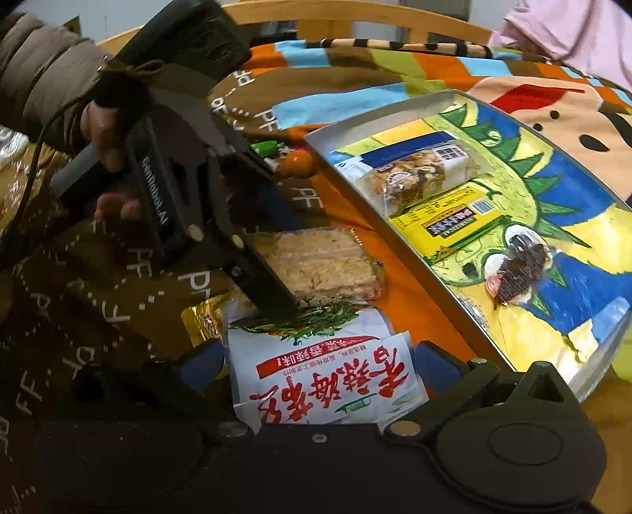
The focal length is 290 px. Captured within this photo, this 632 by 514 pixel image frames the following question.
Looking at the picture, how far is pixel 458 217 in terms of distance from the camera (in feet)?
0.748

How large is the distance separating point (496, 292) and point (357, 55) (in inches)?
15.50

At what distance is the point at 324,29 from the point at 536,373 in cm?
69.3

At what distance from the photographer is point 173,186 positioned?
10.0 cm

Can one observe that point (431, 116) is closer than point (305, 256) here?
No

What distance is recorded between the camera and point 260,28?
145.2 centimetres

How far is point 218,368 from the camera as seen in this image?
0.388 ft

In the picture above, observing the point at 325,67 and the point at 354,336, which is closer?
the point at 354,336

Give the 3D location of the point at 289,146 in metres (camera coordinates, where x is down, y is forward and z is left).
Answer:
(-0.151, 0.330, 0.036)

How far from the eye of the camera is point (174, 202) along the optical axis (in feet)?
0.316

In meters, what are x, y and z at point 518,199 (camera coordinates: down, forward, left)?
(-0.074, 0.244, -0.201)

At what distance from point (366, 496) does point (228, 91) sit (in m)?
0.437

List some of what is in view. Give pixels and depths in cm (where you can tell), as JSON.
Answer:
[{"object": "tray", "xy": [395, 222]}, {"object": "gold packet", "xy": [205, 320], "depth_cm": 18.2}]

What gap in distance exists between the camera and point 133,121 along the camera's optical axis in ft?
0.359

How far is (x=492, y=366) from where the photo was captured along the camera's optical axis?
0.267 feet

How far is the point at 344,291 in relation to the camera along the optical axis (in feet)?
0.588

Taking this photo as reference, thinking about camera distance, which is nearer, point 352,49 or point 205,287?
point 205,287

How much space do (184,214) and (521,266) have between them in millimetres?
236
